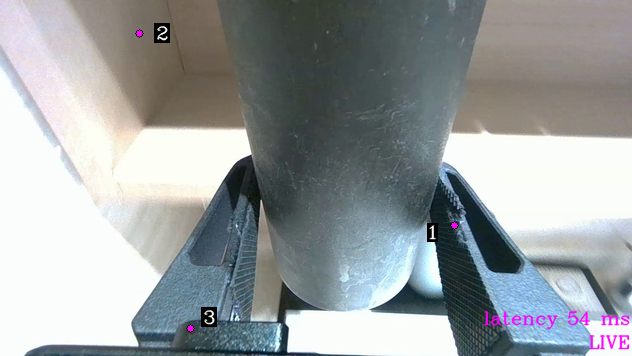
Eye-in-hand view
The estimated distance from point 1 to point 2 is 22 centimetres.
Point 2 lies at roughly 22 centimetres from the camera.
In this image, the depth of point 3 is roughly 6 centimetres.
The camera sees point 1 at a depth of 10 centimetres.
